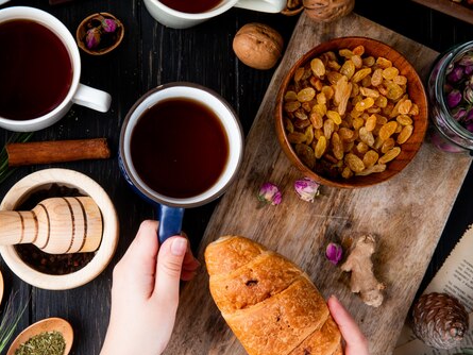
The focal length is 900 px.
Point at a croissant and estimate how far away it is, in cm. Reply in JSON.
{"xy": [274, 311], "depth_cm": 63.4}
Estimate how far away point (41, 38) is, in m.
0.672
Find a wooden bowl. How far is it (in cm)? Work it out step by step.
Position in the image: (411, 91)
Opposite edges: (311, 179), (401, 54)
Apparent size = sqrt((401 - 311)^2 + (179 - 54)^2) = 154 px
Actual size ≈ 11.3 cm
Depth = focal length * actual size / apparent size = 900 * 11.3 / 154 = 66.0 cm
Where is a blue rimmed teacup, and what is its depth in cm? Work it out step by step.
Position in the image: (163, 198)
Opposite edges: (161, 242), (197, 85)
Apparent size = sqrt((197 - 161)^2 + (242 - 85)^2) = 161 px
Actual size ≈ 11.7 cm
Depth = focal length * actual size / apparent size = 900 * 11.7 / 161 = 65.4 cm
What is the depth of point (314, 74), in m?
0.677
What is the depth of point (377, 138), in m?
0.681
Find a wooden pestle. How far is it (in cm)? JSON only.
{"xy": [28, 226], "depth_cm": 64.2}
